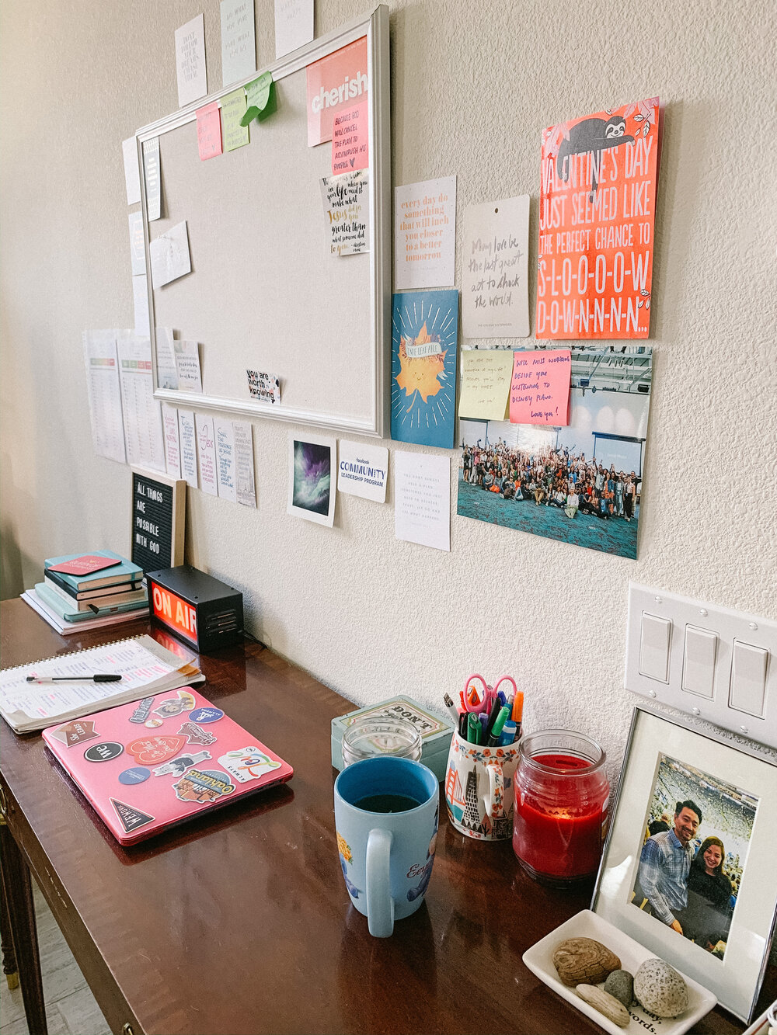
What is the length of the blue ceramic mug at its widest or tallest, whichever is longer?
134 millimetres
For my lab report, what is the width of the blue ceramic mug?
74 millimetres
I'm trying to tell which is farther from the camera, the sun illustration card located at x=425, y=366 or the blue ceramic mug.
the sun illustration card
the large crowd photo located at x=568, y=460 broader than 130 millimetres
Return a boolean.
true
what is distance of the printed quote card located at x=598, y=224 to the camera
790 millimetres
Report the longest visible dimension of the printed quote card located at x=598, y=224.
172 millimetres
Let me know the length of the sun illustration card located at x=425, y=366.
141 millimetres
